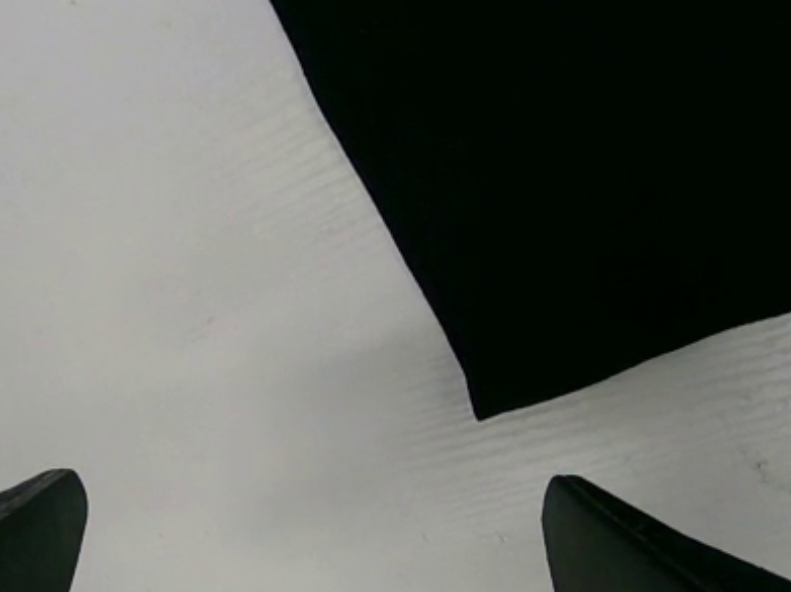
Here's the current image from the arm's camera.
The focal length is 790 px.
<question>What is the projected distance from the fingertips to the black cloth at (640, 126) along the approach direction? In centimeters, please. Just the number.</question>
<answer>8.9</answer>
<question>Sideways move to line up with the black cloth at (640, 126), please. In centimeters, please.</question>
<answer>7.7 right</answer>
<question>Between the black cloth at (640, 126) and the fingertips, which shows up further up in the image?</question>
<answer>the black cloth at (640, 126)</answer>
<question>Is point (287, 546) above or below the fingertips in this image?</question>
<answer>below</answer>
